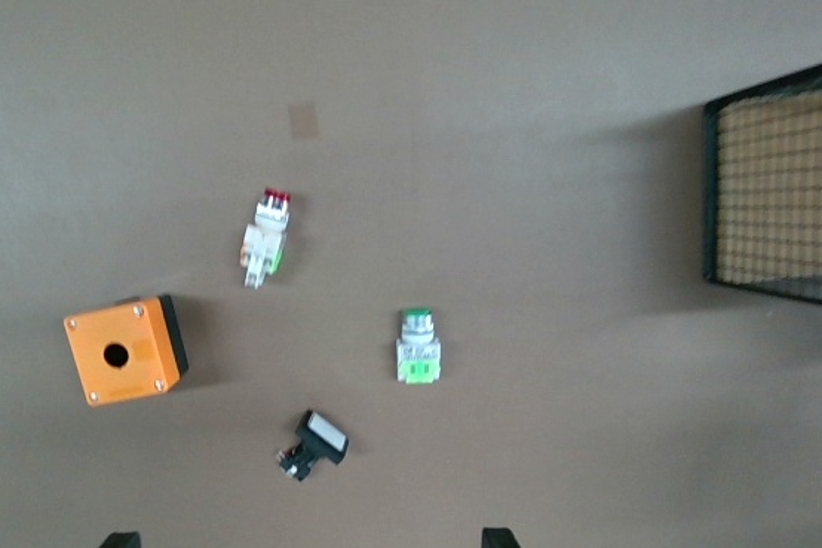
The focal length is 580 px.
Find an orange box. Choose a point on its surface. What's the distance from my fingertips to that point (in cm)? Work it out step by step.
Where the fingertips would meet: at (315, 543), depth ≈ 16.4 cm
Orange box: at (128, 348), depth ≈ 47.2 cm
Ahead = object depth − fingertip depth = 47.2 − 16.4 = 30.8 cm
Right of the fingertips ≈ -17.3 cm
Down from the fingertips ≈ -4.4 cm
Distance = √(ahead² + right² + down²) = √(30.8² + (-17.3)² + (-4.4)²) = 35.6 cm
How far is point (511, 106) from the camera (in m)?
0.493
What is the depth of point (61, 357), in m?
0.543
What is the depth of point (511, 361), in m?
0.538
